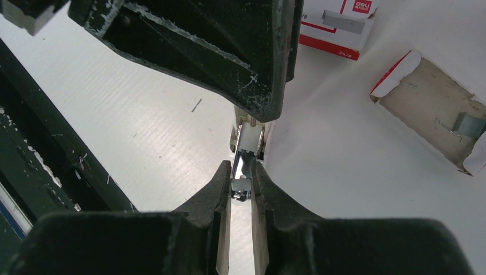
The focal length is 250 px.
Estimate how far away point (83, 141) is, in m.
0.207
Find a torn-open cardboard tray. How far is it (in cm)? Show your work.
Location: (415, 91)
Edge pixels: (421, 136), (461, 87)
Apparent size = √((461 - 421)² + (136 - 87)²) = 63 px
True size ≈ 4.0 cm
Distance from the camera = focal length · true size / apparent size = 250 · 4.0 / 63 = 15.9 cm
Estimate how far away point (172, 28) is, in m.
0.072
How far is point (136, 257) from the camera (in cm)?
3.1
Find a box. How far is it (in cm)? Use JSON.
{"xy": [336, 25], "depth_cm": 15.2}
